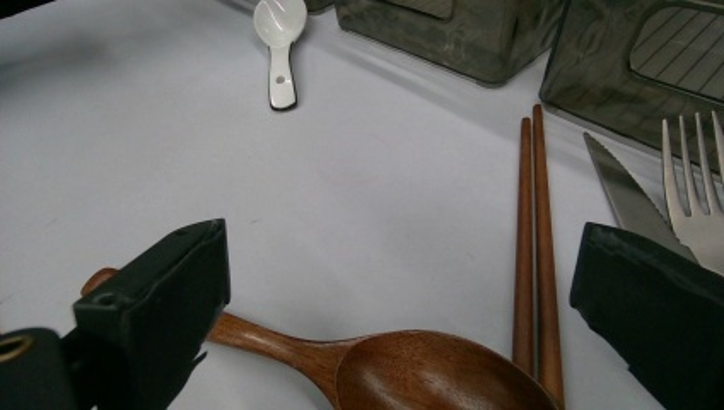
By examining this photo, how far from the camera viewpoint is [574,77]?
177 mm

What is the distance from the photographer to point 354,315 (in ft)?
0.46

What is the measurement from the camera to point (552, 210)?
159mm

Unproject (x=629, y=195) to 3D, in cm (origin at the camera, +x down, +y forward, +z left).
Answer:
(-0.4, 15.7, -11.4)

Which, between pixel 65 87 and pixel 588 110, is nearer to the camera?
pixel 588 110

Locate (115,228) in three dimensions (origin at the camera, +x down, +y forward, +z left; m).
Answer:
(0.012, 0.186, 0.124)

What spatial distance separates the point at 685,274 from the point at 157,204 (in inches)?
8.18

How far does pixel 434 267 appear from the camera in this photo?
0.488 ft

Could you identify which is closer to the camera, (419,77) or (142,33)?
(419,77)

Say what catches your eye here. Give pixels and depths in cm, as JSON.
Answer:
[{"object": "wooden spoon", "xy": [410, 366], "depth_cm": 11.9}, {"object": "brown chopsticks", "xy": [535, 248], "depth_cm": 14.8}, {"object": "knife", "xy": [627, 197], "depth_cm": 15.6}, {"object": "fork", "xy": [700, 229], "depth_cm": 14.0}]

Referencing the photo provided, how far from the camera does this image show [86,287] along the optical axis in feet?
0.49

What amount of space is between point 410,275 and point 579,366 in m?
0.06

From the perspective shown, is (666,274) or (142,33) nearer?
(666,274)

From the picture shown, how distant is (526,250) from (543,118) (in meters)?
0.09

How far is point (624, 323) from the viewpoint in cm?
7.2

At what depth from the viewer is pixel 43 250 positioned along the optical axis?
0.18 m

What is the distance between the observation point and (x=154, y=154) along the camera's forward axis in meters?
0.22

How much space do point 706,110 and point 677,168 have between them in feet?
0.09
